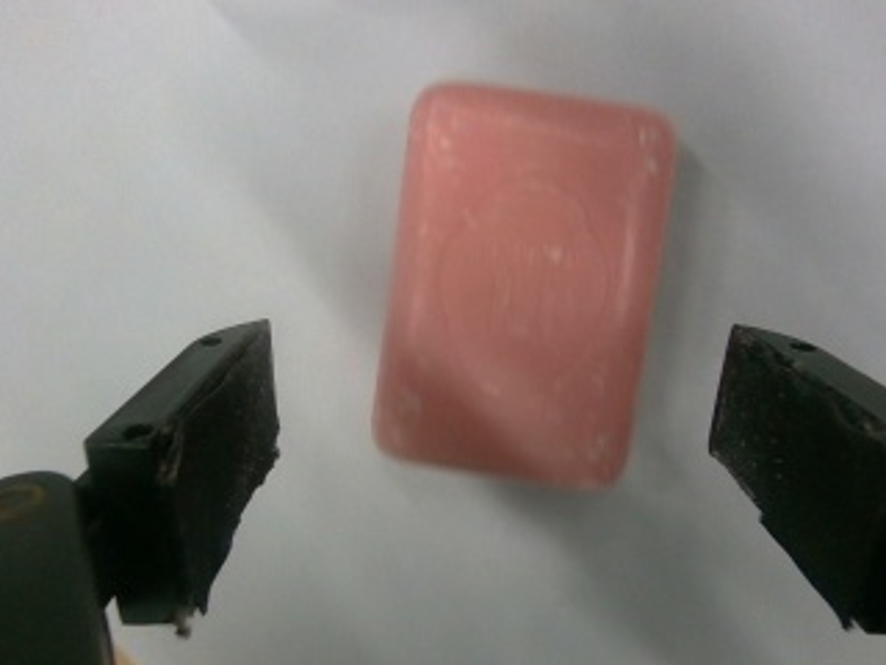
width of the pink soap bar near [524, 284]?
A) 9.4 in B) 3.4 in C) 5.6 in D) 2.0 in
D
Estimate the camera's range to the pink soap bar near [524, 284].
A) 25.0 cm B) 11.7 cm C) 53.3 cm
B
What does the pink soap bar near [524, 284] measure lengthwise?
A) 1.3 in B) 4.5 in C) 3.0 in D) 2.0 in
C
